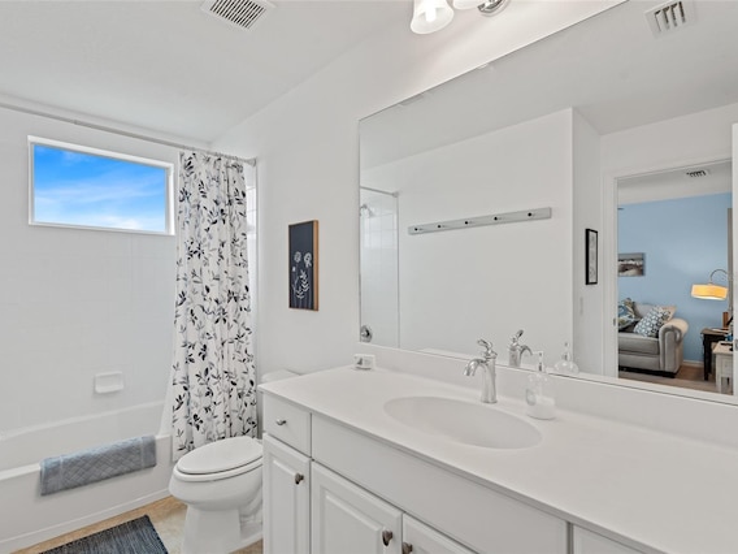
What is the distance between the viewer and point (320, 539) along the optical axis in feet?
4.05

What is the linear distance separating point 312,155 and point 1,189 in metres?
2.01

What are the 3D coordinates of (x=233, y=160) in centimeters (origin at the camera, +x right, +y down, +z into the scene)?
(-93, -79, 265)

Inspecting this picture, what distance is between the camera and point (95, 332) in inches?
108

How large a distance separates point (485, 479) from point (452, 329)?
2.66 feet

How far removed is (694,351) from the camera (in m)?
1.09

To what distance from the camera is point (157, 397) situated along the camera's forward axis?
3.01 metres

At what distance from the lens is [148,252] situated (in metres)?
3.01

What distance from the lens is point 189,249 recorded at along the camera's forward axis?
244 centimetres

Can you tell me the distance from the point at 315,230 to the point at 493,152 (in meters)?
1.07

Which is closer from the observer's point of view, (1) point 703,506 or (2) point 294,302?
(1) point 703,506

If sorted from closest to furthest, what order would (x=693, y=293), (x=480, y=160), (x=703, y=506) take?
(x=703, y=506) < (x=693, y=293) < (x=480, y=160)

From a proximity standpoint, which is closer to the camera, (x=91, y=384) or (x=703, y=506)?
(x=703, y=506)

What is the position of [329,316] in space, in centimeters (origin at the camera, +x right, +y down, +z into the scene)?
(-22, 22, 214)

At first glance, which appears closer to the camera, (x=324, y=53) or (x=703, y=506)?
(x=703, y=506)

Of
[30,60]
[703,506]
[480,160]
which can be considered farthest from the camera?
[30,60]

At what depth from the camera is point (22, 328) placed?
8.04ft

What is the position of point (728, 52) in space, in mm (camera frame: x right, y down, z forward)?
(911, -570, 1048)

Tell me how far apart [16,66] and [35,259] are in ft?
3.81

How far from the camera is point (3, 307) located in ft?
7.83

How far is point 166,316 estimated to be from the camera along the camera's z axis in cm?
308

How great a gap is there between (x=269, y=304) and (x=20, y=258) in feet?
5.36

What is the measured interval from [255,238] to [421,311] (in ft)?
5.09
